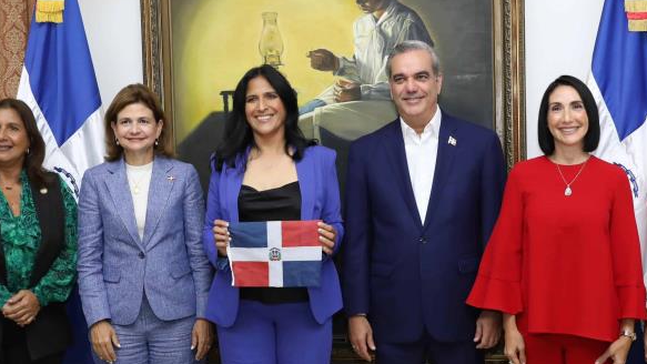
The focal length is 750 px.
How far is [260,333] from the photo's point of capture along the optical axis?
2.59 m

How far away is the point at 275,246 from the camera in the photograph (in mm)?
2487

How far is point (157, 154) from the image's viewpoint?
2.78 m

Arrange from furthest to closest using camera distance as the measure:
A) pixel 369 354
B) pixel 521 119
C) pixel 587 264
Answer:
pixel 521 119
pixel 369 354
pixel 587 264

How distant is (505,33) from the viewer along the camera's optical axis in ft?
10.8

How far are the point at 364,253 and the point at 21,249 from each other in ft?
4.05

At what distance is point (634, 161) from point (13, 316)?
2472mm

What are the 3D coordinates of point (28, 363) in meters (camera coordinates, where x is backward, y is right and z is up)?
(-2.78, -1.08, -0.66)

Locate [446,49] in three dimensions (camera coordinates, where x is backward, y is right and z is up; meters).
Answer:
(-3.33, 0.55, 0.60)

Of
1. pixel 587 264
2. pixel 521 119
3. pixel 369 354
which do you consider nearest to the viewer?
pixel 587 264

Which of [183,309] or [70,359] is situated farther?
[70,359]

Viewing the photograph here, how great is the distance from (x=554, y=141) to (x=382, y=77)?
3.44 feet

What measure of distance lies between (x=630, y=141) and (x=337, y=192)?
1314mm

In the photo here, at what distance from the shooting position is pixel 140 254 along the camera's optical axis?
104 inches

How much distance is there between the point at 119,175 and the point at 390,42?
1384 millimetres

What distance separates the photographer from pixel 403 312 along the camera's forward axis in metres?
2.60

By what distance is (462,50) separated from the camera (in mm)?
3326

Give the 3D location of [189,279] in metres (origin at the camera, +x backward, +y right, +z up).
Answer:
(-2.69, -0.48, -0.35)

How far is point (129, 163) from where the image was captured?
2.74m

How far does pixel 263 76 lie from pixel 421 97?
563 mm

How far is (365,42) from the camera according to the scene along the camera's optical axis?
3.39 meters

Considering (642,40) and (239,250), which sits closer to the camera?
(239,250)
